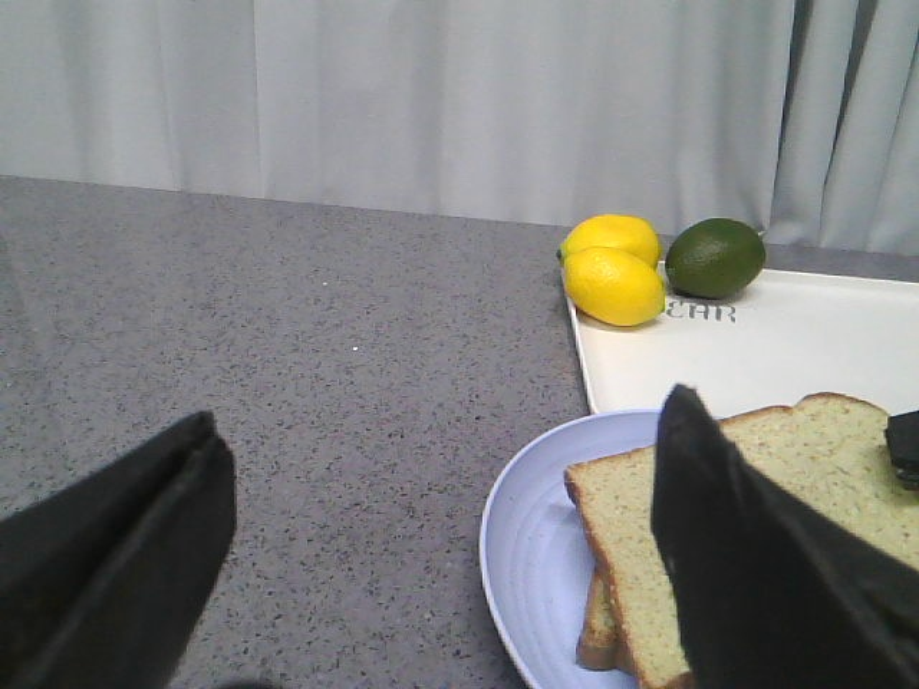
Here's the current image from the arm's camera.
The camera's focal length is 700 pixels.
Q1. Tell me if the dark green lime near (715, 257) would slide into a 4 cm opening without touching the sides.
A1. nope

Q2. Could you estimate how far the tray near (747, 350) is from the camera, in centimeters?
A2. about 53.3 cm

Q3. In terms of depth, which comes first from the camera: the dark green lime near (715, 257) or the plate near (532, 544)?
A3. the plate

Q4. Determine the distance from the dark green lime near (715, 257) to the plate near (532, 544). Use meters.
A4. about 0.327 m

